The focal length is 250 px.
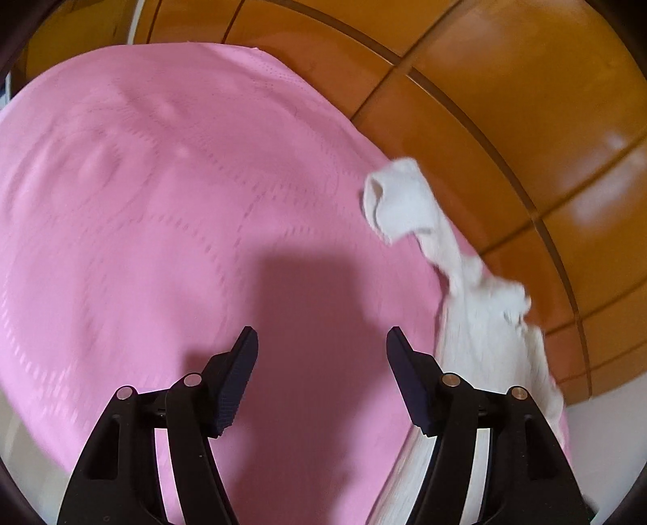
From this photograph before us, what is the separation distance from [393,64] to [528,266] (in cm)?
49.7

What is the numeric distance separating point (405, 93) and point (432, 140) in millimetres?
98

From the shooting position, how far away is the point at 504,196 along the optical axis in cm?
36.6

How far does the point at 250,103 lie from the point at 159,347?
272 millimetres

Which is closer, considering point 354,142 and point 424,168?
point 354,142

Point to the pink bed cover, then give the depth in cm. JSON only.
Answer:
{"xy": [161, 202], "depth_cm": 14.3}

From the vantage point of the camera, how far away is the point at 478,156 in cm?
34.7

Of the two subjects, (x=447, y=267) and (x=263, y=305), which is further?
(x=447, y=267)

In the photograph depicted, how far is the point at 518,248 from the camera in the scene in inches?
16.19

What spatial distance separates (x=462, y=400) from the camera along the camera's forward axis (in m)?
0.062

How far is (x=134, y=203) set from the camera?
0.131m

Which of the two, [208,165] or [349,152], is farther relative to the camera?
[349,152]

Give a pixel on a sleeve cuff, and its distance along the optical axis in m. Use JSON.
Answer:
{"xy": [388, 198], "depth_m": 0.255}

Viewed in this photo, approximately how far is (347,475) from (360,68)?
0.531 metres

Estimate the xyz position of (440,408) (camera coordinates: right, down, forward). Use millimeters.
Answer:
(38, 45, 65)

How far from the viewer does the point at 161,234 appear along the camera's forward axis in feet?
0.444

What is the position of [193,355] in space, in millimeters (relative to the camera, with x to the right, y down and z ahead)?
(-71, 47, 118)

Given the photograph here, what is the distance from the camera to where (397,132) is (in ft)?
1.270

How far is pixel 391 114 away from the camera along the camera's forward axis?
369 mm
